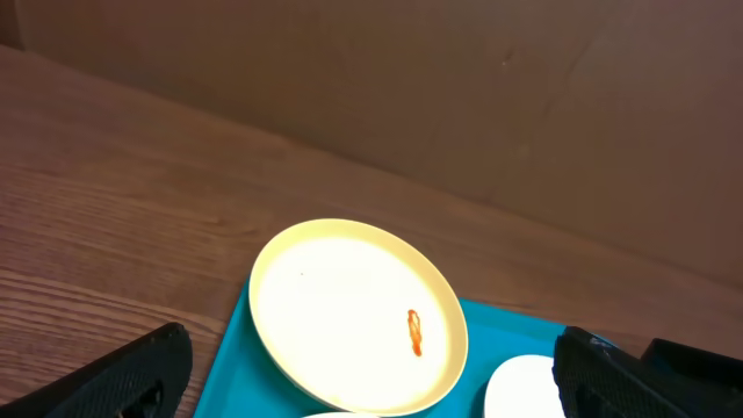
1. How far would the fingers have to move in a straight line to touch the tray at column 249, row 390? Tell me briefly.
My estimate: 7.3 inches.
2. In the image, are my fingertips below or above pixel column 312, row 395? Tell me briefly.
The fingertips appear above pixel column 312, row 395 in the image.
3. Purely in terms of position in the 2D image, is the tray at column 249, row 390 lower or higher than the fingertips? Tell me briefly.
In the 2D image, the tray at column 249, row 390 appears lower than the fingertips.
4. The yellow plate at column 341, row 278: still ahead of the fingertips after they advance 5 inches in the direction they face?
yes
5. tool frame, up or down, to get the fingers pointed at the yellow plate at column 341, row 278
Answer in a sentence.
It's down.
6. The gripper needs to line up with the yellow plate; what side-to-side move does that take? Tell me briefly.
Approximately 1.1 inches left.
